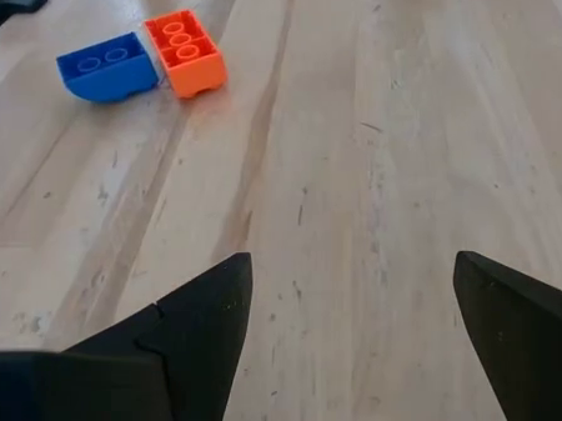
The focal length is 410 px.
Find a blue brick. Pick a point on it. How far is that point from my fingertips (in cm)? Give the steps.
Where the fingertips would meet: at (352, 269), depth ≈ 10.9 cm
Blue brick: at (106, 71), depth ≈ 22.6 cm
Forward = object depth - fingertip depth = 22.6 - 10.9 = 11.7 cm
Right of the fingertips ≈ -12.6 cm
Down from the fingertips ≈ -9.1 cm
Distance = sqrt(forward^2 + right^2 + down^2) = sqrt(11.7^2 + (-12.6)^2 + (-9.1)^2) = 19.5 cm
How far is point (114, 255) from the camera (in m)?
0.18
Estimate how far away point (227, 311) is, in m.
0.09
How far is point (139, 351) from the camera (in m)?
0.06
